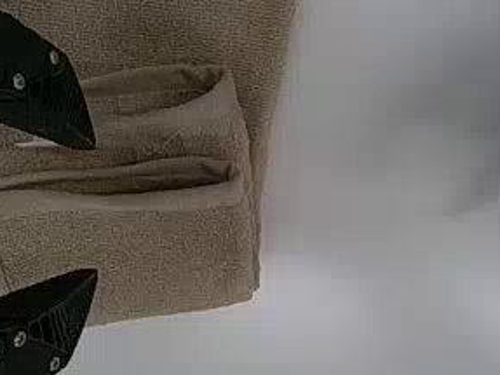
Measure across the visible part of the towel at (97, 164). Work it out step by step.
Real span ≈ 16.6 cm
Opposite edges: (86, 81), (120, 319)
Span in pixels = sqrt((120 - 86)^2 + (319 - 81)^2) = 240 px
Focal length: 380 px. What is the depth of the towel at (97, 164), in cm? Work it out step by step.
Distance = focal length * real span / span in pixels = 380 * 16.6 / 240 = 26.3 cm
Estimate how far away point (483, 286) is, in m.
0.402
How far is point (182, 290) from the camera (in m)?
0.273
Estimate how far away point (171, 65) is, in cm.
22.9
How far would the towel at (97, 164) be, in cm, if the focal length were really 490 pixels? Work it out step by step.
Distance = focal length * real span / span in pixels = 490 * 16.6 / 240 = 33.9 cm
